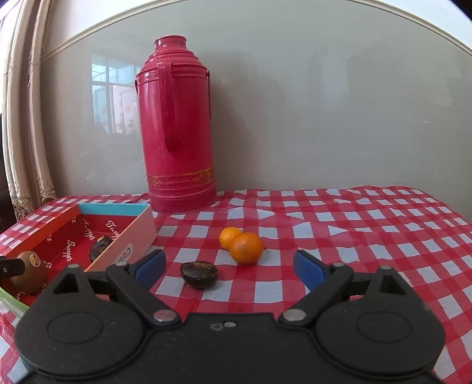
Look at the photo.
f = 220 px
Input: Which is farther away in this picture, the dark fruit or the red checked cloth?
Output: The red checked cloth.
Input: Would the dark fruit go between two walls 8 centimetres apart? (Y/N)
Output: Y.
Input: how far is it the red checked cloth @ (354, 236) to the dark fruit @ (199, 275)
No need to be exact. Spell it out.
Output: Twenty-three centimetres.
